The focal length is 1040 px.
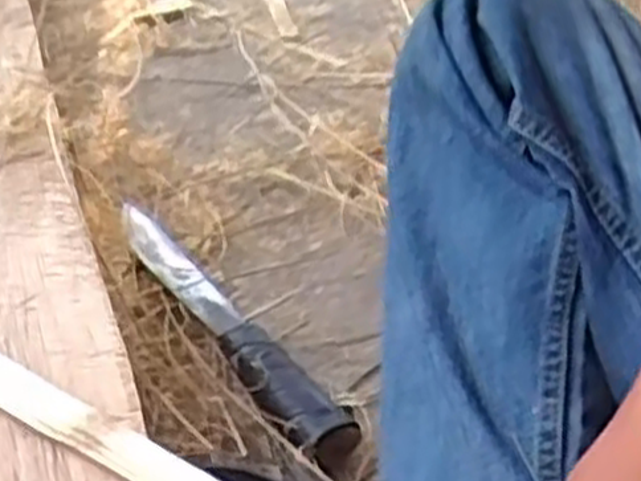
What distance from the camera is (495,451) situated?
497mm

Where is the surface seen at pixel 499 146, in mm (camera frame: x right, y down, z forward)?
(90, -47, 531)

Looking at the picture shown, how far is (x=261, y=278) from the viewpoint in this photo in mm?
867

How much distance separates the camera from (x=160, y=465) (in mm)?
537

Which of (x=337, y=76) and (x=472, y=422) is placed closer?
(x=472, y=422)

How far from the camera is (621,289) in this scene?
506mm

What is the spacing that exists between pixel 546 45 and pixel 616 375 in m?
0.166

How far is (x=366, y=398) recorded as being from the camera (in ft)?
2.573

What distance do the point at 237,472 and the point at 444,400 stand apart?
0.695 feet

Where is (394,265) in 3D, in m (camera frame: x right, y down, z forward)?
(0.040, 0.014, 0.566)

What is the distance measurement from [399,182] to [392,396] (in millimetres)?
117

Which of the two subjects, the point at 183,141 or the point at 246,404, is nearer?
the point at 246,404

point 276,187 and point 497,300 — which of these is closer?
point 497,300

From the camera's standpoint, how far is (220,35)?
1133mm

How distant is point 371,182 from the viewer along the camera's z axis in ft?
3.135

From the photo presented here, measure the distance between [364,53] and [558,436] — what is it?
0.690 meters

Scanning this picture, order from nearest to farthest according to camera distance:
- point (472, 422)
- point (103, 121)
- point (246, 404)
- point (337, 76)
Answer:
point (472, 422) → point (246, 404) → point (103, 121) → point (337, 76)

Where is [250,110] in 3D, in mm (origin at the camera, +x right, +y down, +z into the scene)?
(-68, -127, 1015)

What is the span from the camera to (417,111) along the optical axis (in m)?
0.561

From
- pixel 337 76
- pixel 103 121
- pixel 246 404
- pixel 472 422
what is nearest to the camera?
pixel 472 422

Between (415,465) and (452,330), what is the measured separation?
2.98 inches

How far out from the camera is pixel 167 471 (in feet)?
1.758

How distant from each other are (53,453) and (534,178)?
29.1 cm
